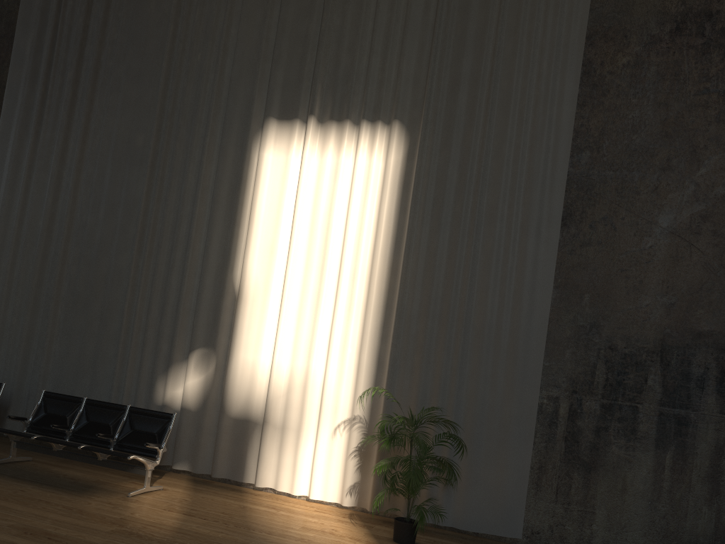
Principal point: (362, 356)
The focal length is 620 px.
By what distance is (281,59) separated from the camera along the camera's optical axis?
7.51 m

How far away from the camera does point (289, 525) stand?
5.99 m

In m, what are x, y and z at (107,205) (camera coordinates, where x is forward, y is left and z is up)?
(8.11, 3.32, 1.97)

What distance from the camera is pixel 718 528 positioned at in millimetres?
6015

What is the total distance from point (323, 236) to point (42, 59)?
200 inches

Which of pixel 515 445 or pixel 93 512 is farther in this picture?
pixel 515 445

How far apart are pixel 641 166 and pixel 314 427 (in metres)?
4.49

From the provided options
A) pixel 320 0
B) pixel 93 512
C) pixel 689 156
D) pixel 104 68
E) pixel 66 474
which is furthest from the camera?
pixel 104 68

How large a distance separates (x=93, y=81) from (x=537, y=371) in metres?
6.86

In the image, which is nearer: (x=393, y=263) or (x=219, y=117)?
(x=393, y=263)

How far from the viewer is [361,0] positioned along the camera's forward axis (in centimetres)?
728

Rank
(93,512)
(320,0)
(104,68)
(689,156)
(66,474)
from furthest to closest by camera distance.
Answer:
(104,68)
(320,0)
(66,474)
(689,156)
(93,512)

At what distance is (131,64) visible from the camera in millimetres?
8152

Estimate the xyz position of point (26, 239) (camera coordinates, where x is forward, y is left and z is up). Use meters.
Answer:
(8.42, 4.55, 1.58)

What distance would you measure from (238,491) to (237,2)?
6.05m

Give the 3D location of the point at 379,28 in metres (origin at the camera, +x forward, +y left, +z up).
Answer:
(7.20, -0.20, 3.79)

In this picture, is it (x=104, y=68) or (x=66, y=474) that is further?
(x=104, y=68)

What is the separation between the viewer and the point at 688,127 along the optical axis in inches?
250

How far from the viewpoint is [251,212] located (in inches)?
294

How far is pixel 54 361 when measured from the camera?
8236 millimetres

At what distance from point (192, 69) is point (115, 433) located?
465 cm

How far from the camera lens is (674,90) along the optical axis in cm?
640

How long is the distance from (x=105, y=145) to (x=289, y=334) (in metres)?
3.68
